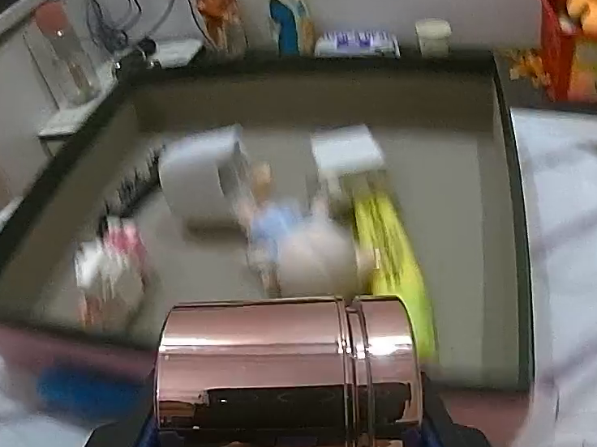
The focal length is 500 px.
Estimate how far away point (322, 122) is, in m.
0.356
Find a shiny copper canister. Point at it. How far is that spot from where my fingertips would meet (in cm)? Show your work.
Where the fingertips would meet: pixel (289, 396), depth ~ 12.9 cm
Shiny copper canister: pixel (288, 392), depth ~ 9.1 cm
Forward = object depth - fingertip depth = 9.1 - 12.9 = -3.8 cm
Right of the fingertips ~ -0.1 cm
Down from the fingertips ~ -1.1 cm
Total distance = sqrt(forward**2 + right**2 + down**2) = sqrt((-3.8)**2 + (-0.1)**2 + (-1.1)**2) = 4.0 cm
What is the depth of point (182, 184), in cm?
28.6
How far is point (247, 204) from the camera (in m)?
0.288
